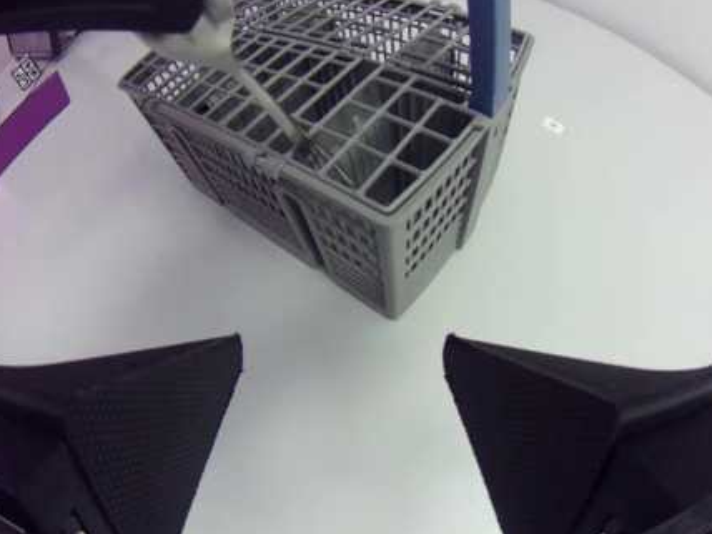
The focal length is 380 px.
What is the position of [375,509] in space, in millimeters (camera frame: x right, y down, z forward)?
(11, 137, 181)

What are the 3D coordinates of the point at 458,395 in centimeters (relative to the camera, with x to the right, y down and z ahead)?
(2.8, 3.6, 9.8)

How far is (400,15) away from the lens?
0.586ft

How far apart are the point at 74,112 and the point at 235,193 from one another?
0.431 metres

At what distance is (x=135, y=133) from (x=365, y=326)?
0.335m

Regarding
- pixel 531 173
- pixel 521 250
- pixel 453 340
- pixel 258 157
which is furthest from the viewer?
pixel 531 173

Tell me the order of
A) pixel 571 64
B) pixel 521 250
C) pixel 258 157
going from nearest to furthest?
pixel 258 157 < pixel 521 250 < pixel 571 64

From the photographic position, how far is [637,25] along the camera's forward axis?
32.1cm

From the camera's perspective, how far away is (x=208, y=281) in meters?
0.258

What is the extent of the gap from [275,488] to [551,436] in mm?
188

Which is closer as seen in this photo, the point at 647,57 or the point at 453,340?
the point at 453,340

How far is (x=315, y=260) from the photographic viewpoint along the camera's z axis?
0.235m

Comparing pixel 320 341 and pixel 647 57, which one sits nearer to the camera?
pixel 320 341

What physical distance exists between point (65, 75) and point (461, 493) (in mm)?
848

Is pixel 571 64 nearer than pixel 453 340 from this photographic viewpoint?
No

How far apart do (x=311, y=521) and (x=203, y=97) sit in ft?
0.784

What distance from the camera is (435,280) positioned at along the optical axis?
0.237 m

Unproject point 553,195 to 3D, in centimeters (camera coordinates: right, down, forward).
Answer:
(14.9, -5.2, 25.4)

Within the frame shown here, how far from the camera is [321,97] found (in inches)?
6.04

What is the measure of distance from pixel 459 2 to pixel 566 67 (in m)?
0.177

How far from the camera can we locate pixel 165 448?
0.064 meters

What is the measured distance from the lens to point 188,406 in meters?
0.076

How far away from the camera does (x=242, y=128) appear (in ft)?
0.521
